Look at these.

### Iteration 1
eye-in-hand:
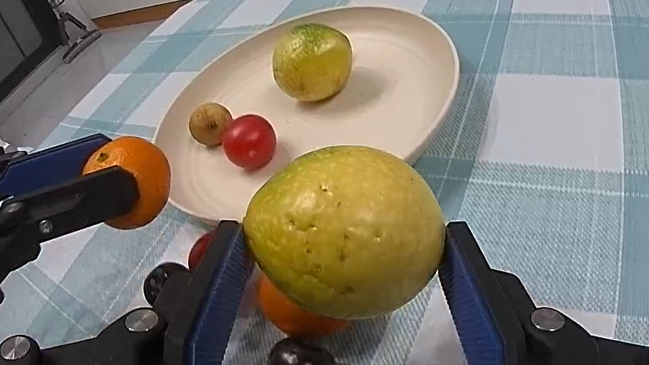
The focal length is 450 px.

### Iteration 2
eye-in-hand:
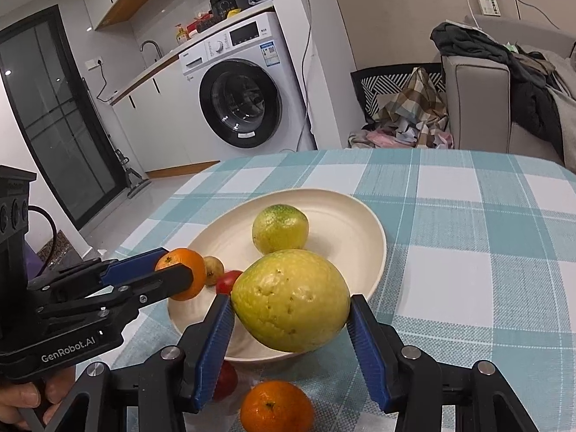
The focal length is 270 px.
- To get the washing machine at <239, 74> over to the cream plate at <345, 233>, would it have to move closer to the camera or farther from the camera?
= closer
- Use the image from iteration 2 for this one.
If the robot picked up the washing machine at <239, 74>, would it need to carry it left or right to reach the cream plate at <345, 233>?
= right
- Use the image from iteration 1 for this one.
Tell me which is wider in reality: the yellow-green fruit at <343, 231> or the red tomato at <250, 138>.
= yellow-green fruit
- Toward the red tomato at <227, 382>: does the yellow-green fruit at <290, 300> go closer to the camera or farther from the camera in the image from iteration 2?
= farther
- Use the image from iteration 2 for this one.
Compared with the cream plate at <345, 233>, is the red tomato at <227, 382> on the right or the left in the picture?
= left
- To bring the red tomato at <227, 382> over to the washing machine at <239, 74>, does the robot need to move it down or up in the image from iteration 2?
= up
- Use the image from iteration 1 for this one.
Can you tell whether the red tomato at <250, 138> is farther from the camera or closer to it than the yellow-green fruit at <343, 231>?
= farther
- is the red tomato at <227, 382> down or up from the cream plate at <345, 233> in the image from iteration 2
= down
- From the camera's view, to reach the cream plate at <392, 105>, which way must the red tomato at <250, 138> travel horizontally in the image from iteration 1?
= right
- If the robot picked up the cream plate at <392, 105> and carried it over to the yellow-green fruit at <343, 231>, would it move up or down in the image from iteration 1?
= down
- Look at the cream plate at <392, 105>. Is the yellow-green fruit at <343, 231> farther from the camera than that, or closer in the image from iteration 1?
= closer
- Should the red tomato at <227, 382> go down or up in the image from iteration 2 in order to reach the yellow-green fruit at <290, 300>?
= up
